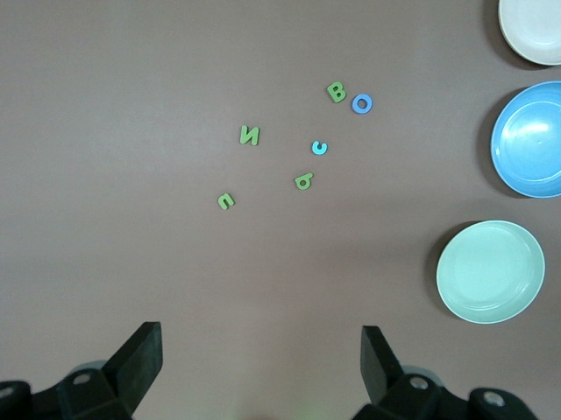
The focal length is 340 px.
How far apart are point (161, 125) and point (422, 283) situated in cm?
56.6

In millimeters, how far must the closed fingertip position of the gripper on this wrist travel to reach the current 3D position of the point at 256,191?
471

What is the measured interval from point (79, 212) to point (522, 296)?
84.8 centimetres

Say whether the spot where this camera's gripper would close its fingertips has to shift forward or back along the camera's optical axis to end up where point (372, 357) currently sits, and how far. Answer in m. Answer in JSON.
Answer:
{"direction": "back", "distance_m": 0.035}

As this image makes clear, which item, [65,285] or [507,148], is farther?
[65,285]

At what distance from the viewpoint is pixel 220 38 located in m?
0.581

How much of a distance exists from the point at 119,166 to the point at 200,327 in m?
0.342

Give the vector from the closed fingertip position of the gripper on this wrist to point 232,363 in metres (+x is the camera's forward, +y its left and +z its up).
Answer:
(0.512, 0.091, -0.238)

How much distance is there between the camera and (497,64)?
586 millimetres

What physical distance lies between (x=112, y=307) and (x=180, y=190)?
0.271 meters

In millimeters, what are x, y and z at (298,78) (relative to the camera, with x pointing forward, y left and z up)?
(591, -26, 237)

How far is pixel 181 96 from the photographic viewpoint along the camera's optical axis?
1.957ft

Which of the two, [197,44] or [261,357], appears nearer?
[197,44]

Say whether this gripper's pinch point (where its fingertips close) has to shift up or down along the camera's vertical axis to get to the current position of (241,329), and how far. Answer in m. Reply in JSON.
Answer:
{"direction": "down", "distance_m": 0.165}

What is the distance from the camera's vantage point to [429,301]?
653 mm

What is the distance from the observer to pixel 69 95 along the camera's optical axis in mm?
597

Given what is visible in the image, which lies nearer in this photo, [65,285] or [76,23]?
[76,23]

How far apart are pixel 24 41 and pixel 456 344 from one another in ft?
3.178

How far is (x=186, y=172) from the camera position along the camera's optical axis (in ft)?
2.026

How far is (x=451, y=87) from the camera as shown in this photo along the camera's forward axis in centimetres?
59.2

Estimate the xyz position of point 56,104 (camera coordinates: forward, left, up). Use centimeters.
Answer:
(59.9, 40.4, 19.5)

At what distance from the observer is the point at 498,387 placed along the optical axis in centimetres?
68.0

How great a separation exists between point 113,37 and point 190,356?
60.8 cm

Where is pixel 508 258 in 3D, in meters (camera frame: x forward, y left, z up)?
(0.633, -0.424, -0.084)

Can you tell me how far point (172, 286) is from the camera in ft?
2.137
